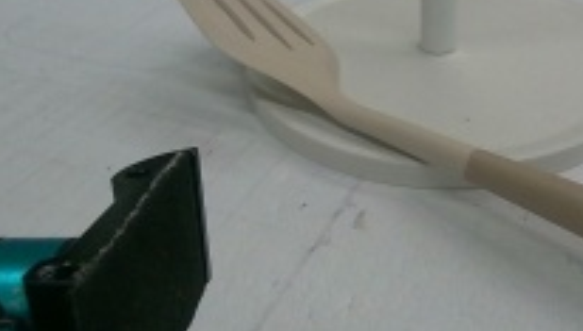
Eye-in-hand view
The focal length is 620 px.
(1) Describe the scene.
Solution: A slotted utensil with a two-tone handle rests across the edge of a round white base that has a white post rising from it. They sit on a white surface with a few faint marks and specks. A black gripper finger with a teal part beside it shows at the lower left.
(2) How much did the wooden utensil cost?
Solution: The photo can't show that.
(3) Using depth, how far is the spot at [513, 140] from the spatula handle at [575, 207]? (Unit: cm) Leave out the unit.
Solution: 6.4
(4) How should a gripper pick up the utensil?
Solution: Close gently across its narrow handle and lift it straight up, keeping clear of the white post.
